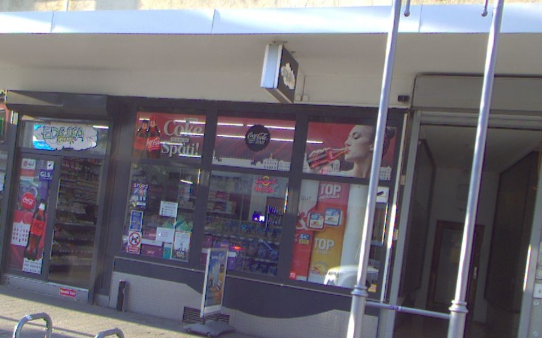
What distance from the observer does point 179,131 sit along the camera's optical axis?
31.1 ft

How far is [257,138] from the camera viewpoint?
9.08 m

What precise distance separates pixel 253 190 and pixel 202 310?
605cm

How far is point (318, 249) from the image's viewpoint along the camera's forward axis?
345 inches

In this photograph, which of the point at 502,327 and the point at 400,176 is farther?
the point at 502,327

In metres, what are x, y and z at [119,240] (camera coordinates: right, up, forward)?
(-2.40, -1.09, 9.60)

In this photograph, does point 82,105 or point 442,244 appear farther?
point 442,244

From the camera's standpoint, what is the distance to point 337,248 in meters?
8.72

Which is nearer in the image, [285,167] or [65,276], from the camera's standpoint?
[285,167]

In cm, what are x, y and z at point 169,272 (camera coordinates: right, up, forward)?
(-155, -151, 924)

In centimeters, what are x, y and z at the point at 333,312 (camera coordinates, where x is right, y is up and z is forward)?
(84, -190, 848)

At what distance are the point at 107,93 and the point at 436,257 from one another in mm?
7945

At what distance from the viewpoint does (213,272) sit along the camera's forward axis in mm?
8509

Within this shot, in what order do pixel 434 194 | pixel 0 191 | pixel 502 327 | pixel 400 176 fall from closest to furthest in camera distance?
pixel 400 176, pixel 0 191, pixel 502 327, pixel 434 194

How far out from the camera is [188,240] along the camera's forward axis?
927cm

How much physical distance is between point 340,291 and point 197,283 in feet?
6.98

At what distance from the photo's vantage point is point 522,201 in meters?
10.8

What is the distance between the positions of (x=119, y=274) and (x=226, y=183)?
32.5 ft

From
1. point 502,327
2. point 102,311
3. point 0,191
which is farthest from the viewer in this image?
point 502,327

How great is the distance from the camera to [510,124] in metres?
8.20

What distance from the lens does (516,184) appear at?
458 inches

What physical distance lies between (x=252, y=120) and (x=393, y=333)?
348 centimetres

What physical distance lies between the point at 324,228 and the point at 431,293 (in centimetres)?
604
